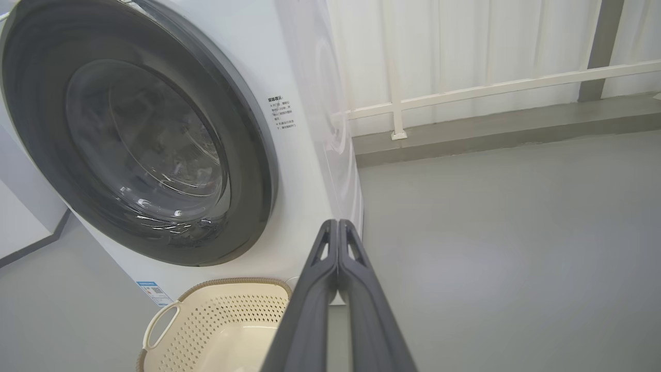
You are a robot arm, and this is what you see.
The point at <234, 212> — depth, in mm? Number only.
424
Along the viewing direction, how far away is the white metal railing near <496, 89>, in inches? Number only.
39.5
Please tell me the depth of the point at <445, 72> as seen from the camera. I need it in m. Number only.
1.024
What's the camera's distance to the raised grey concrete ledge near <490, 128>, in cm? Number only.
104.9
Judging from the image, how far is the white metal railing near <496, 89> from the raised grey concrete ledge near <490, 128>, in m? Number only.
0.160
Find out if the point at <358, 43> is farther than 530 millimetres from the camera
yes
